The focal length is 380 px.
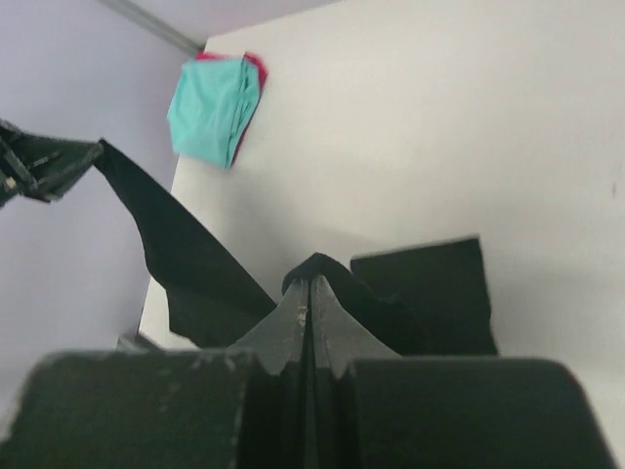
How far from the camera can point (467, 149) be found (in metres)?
0.465

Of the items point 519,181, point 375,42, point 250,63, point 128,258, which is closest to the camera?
point 519,181

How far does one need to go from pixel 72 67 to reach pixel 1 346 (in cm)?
56.4

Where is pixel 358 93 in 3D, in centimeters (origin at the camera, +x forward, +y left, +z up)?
(57.9, -6.9, 22.3)

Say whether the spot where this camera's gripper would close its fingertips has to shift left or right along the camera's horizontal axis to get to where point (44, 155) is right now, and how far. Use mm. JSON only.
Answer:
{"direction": "left", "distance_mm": 304}

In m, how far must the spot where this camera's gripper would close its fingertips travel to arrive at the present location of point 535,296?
0.345

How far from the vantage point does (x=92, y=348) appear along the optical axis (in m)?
0.877

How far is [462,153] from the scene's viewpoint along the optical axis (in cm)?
46.7

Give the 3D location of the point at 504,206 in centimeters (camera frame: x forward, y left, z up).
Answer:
(43.0, -21.6, 3.8)

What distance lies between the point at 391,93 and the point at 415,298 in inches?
11.52

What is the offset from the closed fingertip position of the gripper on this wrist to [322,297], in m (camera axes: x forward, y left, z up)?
(-0.030, -0.004, 0.000)

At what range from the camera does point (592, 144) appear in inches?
15.22

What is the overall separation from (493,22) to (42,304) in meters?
0.936

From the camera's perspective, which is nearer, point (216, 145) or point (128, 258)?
point (216, 145)

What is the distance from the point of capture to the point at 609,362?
353mm

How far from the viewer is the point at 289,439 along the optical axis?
0.061 meters

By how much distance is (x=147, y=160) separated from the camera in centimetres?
88.8

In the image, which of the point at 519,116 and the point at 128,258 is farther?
the point at 128,258

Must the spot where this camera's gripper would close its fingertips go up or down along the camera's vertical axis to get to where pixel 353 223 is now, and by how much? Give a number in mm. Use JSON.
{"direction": "up", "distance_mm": 41}

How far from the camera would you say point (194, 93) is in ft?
2.515

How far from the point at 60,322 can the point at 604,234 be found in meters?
0.961

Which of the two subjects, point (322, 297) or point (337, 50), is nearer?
point (322, 297)

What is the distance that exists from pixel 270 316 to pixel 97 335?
0.941 metres

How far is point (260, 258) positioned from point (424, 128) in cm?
33.8

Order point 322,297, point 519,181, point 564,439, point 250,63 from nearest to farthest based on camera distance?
point 564,439, point 322,297, point 519,181, point 250,63

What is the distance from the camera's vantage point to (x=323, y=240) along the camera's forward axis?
58.0 centimetres

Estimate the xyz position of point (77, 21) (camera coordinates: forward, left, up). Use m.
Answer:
(0.734, 0.459, 0.425)
